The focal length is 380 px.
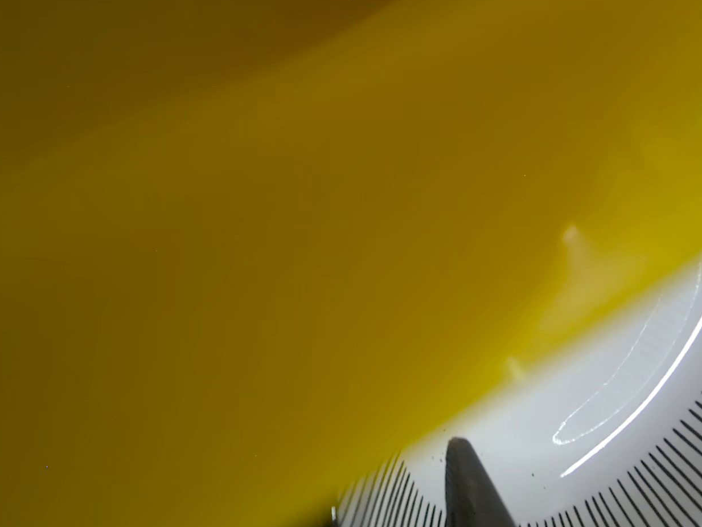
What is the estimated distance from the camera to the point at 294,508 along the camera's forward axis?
5.78 inches

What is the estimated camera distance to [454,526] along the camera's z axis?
0.271ft

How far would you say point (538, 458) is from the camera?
0.17 meters

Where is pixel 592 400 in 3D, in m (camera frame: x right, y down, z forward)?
(0.111, 0.058, 0.167)

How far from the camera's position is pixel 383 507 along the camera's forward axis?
149 mm

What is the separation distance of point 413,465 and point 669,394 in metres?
0.12

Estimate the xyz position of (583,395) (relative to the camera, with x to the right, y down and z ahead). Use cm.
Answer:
(10.6, 5.6, 16.6)

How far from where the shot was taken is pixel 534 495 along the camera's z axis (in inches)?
6.52

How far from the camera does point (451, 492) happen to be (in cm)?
8.7

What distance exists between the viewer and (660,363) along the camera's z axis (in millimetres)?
164

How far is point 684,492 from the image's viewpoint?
161mm

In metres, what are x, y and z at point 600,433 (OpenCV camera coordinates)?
(0.116, 0.074, 0.170)

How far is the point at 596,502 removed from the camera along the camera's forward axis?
0.17 meters
